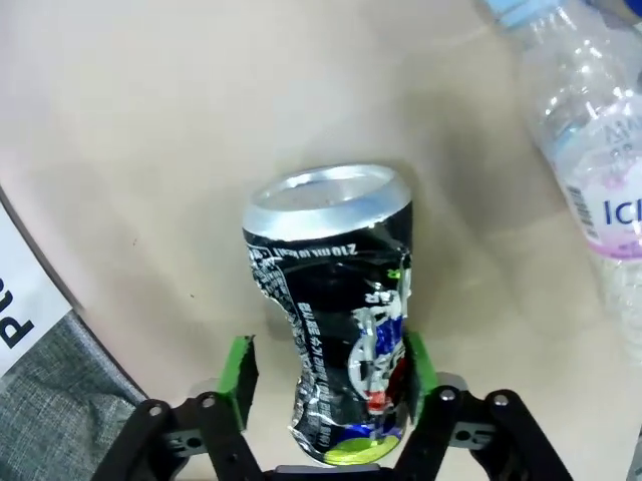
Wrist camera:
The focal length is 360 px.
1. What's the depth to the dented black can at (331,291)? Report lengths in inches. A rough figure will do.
4 inches.
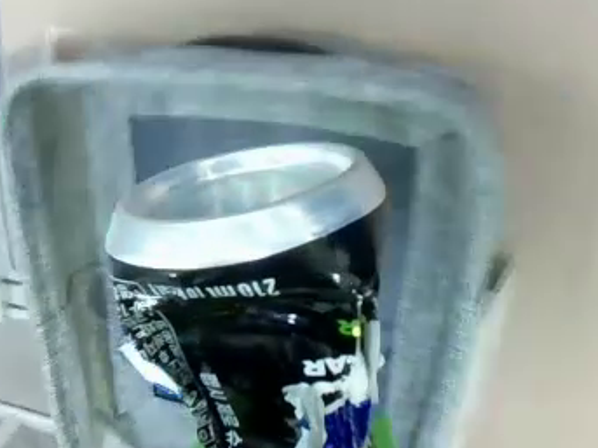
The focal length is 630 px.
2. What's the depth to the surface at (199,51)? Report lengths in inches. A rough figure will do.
11 inches.
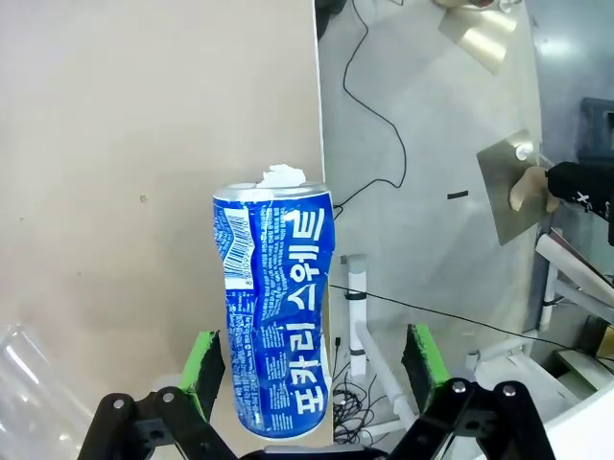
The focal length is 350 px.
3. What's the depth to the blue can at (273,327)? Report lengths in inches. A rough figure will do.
6 inches.
